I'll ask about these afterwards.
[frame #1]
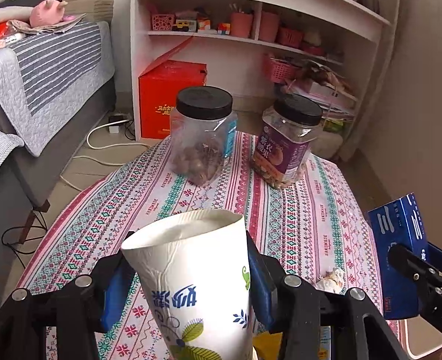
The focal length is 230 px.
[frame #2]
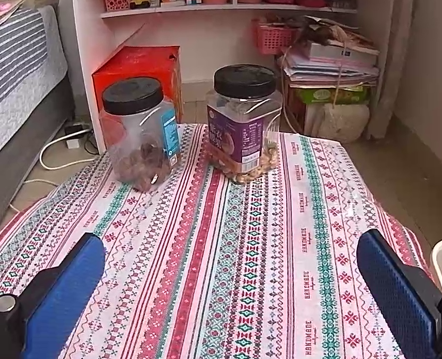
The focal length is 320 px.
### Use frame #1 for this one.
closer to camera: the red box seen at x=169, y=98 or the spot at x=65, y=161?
The spot at x=65, y=161 is the nearer one.

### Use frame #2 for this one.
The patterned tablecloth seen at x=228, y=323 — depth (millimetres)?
324mm, roughly.

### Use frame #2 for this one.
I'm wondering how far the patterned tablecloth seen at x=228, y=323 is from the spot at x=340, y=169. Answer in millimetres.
About 336mm apart.

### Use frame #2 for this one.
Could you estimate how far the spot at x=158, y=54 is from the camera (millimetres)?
About 1070mm from the camera.

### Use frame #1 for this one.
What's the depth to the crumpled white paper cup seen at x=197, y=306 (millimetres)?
71mm from the camera.

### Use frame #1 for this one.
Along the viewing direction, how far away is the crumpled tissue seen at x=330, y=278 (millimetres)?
Close to 288mm.

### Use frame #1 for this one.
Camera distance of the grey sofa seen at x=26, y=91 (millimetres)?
Roughly 405mm.

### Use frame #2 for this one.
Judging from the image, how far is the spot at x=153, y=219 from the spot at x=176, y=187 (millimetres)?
I get 74mm.

